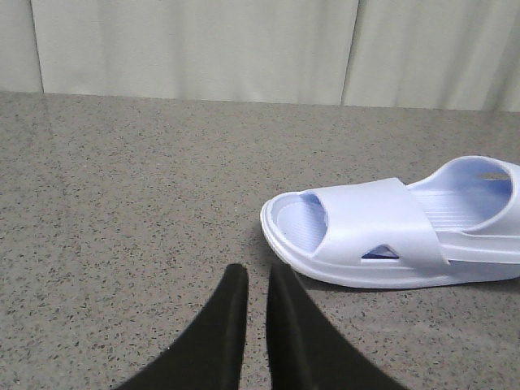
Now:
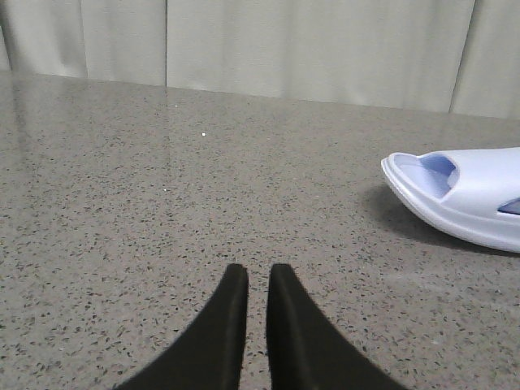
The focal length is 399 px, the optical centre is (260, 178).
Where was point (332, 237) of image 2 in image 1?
hidden
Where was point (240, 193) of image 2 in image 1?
[122, 251]
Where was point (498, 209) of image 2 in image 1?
[362, 257]
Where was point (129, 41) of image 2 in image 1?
out of view
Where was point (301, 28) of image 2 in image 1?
[188, 26]
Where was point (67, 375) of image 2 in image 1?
out of view
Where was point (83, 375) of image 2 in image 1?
out of view
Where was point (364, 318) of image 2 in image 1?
out of view
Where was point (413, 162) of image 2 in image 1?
[294, 200]
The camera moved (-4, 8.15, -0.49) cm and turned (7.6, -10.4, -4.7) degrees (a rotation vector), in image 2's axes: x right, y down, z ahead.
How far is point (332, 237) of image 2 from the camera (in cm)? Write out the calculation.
In image 1: hidden, so can't triangulate
Depth by eye ≈ 28.3 cm
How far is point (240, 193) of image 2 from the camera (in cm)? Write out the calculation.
In image 1: (122, 251)
Lens distortion: small
Corrected for the turn = (122, 251) rotated by (-7.6, 10.4, 4.7) degrees = (189, 294)
Disparity in y = 294 - 193 = 101 px
Pixels from centre = 294 - 178 = 116 px
Depth = (focal length · move down - pixels from centre · move ahead) / disparity = (399 · 8.15 - 116 · (-0.49)) / 101 = (3251.85 - (-56.84)) / 101 = 3308.69 / 101 = 32.8 cm
